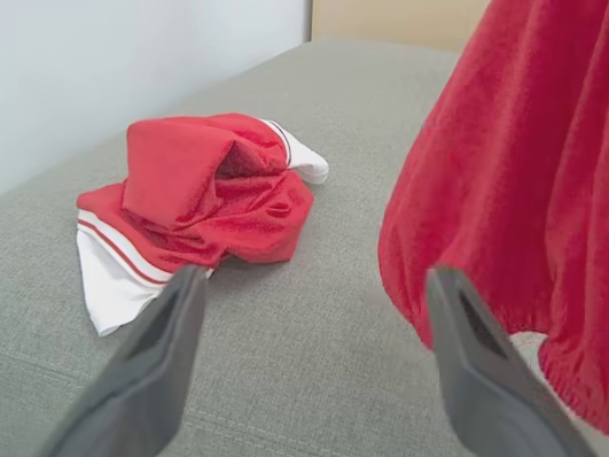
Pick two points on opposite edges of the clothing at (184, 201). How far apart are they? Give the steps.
Real span: about 20.4 cm
Endpoints: (78, 246), (310, 150)
Span in pixels = sqrt((310 - 78)^2 + (246 - 150)^2) = 251 px
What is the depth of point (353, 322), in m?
0.39
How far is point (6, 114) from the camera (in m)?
0.66
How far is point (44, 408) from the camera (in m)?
0.36
